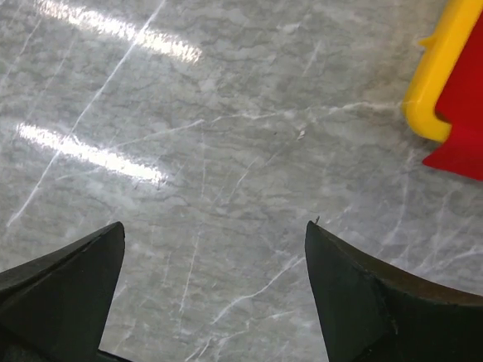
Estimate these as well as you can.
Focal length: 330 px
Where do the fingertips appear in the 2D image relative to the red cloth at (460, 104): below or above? Below
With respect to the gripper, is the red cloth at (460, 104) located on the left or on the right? right
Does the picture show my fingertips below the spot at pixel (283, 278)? Nope
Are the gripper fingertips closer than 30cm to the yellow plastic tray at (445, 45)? Yep
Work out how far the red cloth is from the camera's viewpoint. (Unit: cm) 21.2
